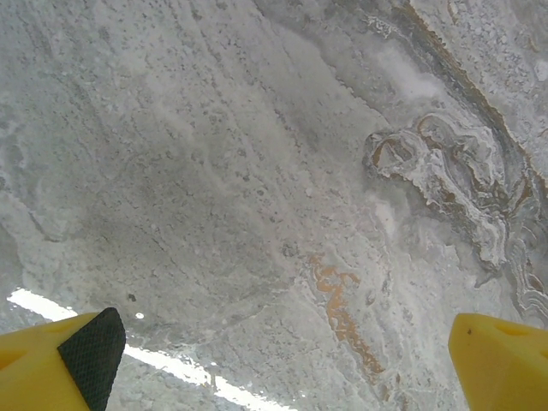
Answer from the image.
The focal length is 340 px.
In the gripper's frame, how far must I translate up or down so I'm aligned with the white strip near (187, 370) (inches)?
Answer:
down by 1.9 inches
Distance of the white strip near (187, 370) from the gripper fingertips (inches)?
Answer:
~2.6 inches
